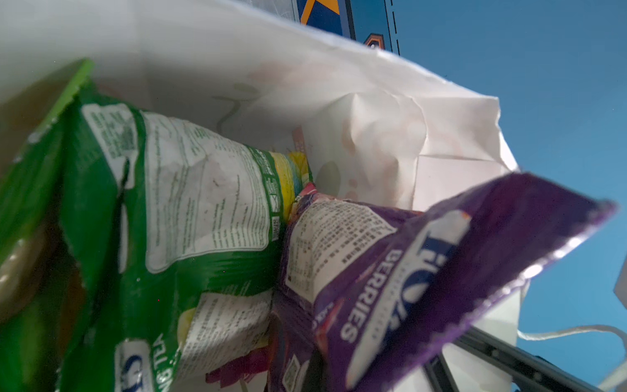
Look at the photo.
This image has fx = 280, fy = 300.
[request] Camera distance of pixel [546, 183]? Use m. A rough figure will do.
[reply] About 0.06m
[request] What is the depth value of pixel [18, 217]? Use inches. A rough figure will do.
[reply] About 3in
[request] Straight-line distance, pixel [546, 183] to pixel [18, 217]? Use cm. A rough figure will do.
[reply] About 14cm
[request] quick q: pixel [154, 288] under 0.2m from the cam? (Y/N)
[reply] Y
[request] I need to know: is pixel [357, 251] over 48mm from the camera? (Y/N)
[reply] Y
